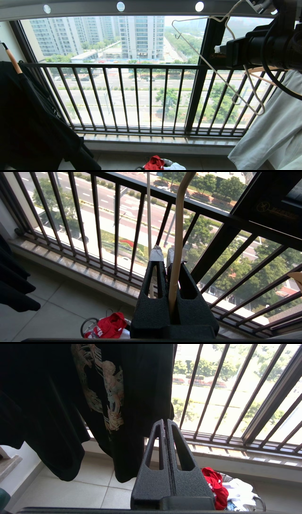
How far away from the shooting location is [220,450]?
1.177 m

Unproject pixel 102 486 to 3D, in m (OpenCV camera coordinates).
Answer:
(-0.382, 0.437, 1.204)

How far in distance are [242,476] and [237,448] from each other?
0.985 feet

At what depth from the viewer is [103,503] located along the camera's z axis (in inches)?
43.91

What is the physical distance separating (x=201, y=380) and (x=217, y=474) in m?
0.568

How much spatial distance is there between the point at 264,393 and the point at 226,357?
363 millimetres

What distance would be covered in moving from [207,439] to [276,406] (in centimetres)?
47.1

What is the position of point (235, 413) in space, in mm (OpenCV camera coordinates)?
(582, -121, 1046)

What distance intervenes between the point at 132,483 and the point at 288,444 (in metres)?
1.250

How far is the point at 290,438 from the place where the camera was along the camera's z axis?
113.5 centimetres

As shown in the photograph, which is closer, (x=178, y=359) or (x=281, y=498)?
(x=178, y=359)

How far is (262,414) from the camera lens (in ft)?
3.297

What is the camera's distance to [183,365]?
86.2 cm

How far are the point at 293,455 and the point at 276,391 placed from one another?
588 mm

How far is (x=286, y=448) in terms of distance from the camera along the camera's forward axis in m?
1.150

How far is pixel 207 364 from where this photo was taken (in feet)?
2.744

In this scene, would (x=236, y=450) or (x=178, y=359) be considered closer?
(x=178, y=359)

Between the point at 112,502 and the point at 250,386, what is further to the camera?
the point at 112,502

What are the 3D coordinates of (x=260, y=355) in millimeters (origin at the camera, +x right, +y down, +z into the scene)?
(565, -386, 780)

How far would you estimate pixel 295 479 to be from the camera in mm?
1220

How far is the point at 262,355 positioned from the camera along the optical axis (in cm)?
77.7
